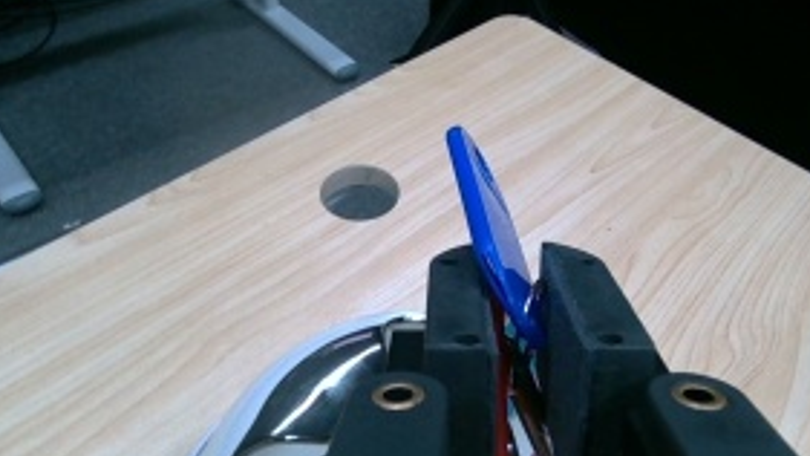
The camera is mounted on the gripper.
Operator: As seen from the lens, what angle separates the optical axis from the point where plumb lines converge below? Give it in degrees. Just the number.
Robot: 42
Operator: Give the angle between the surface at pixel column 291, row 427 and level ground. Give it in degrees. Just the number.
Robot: 9
